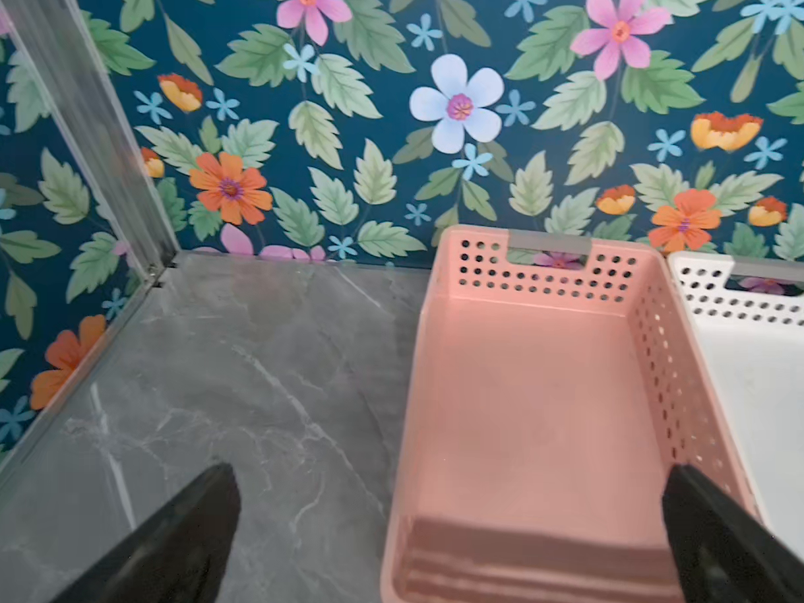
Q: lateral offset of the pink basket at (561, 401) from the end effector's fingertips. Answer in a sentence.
The horizontal offset in the image from the tool tip to the pink basket at (561, 401) is 91 mm right.
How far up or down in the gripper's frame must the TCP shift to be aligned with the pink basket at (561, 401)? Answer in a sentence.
In the gripper frame, the vertical correction needed to align with the pink basket at (561, 401) is 210 mm down.
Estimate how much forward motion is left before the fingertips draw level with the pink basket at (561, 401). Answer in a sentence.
For the fingertips to be even with the pink basket at (561, 401), the arm must advance 225 mm.
